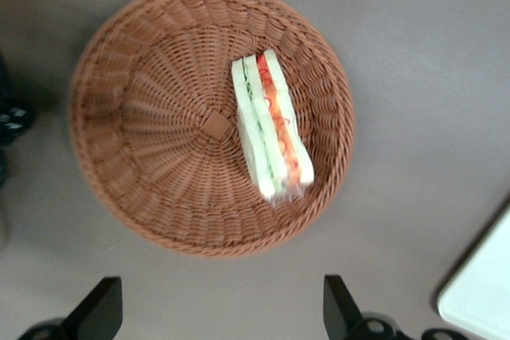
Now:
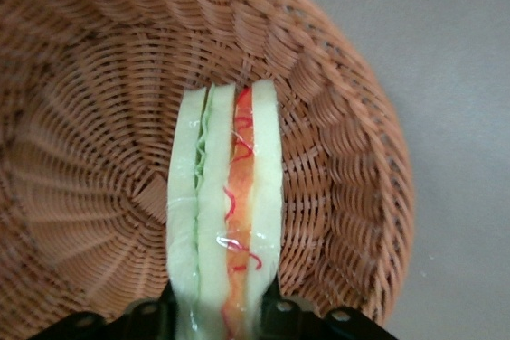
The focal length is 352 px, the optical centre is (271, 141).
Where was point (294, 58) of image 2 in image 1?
[281, 33]
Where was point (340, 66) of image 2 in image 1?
[305, 33]
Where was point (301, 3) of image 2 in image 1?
[283, 6]
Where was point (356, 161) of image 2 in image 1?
[321, 82]
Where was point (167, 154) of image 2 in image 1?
[218, 96]
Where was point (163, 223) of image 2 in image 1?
[219, 139]
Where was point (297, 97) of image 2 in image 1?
[285, 55]
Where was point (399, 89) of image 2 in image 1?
[338, 43]
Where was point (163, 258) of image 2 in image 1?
[220, 161]
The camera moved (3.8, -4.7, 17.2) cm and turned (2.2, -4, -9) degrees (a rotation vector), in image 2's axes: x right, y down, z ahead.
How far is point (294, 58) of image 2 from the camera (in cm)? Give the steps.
Match in image 1: (281, 33)
Lens distortion: small
With the camera's turn undone = (281, 33) rotated by (-2.2, 4, 9) degrees = (321, 52)
Disparity in x = 321 - 294 = 27 px
Pixels from centre = 321 - 271 = 50 px
Depth = (focal length * move right - pixels from centre * move ahead) / disparity = (352 * 3.8 - 50 * 17.2) / 27 = (1337.6 - 860) / 27 = 477.6 / 27 = 17.7 cm
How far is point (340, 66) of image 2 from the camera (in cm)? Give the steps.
Match in image 1: (305, 33)
Lens distortion: small
With the camera's turn undone = (305, 33) rotated by (-2.2, 4, 9) degrees = (345, 55)
Disparity in y = 55 - 66 = -11 px
Pixels from centre = 55 - 141 = -86 px
Depth = (focal length * move down - pixels from centre * move ahead) / disparity = (352 * (-4.7) - (-86) * 17.2) / (-11) = (-1654.4 - (-1479.2)) / (-11) = -175.2 / (-11) = 15.9 cm
